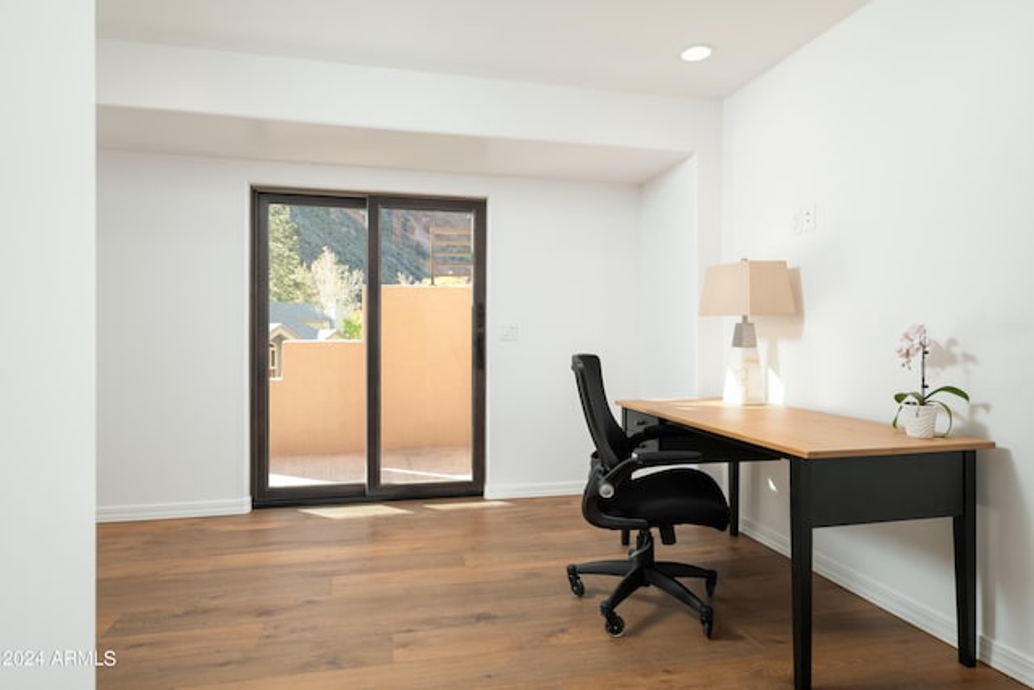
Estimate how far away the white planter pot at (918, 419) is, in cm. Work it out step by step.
Edge pixels: (898, 419), (936, 419)
True span ≈ 12.7 cm
Span in the image = 936 - 898 = 38 px
Focal length ≈ 620 px
Depth = focal length * true span / span in the image = 620 * 12.7 / 38 = 207.2 cm
